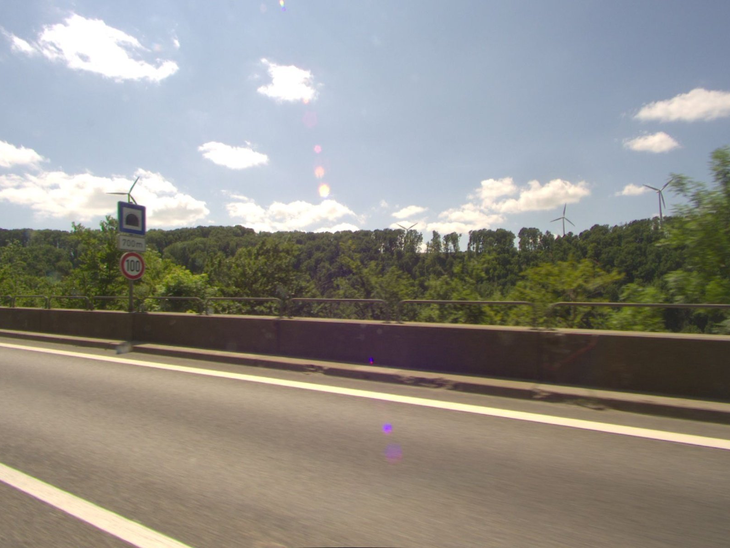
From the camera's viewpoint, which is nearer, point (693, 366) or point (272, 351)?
point (693, 366)

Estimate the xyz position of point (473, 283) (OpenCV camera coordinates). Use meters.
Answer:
(3.72, 0.33, 15.61)

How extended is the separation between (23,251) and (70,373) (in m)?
46.8

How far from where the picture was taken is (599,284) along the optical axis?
12162 millimetres

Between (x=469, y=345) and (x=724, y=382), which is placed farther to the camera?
(x=469, y=345)

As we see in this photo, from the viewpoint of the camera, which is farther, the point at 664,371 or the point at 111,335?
the point at 111,335

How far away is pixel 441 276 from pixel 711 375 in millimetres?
10626

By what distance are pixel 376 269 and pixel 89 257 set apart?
17.2m

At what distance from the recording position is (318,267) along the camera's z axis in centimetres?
1908

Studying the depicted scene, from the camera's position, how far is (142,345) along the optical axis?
10446 millimetres

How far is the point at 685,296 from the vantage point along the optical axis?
12619 millimetres

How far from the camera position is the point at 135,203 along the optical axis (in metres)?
12.5

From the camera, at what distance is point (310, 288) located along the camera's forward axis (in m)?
17.3

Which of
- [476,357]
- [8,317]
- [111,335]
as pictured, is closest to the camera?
[476,357]

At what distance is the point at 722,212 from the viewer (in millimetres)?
11496

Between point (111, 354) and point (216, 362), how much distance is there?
308cm

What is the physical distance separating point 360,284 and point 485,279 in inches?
198

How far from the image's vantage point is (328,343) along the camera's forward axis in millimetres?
8440

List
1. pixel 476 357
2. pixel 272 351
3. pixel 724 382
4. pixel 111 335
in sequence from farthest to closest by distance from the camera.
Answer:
pixel 111 335
pixel 272 351
pixel 476 357
pixel 724 382

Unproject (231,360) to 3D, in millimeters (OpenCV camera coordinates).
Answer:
(-2666, 1658, 8799)

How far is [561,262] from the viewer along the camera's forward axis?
12.0 metres

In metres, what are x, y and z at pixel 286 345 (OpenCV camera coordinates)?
(-1.59, 1.38, 8.97)

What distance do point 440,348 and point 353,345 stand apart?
5.47ft
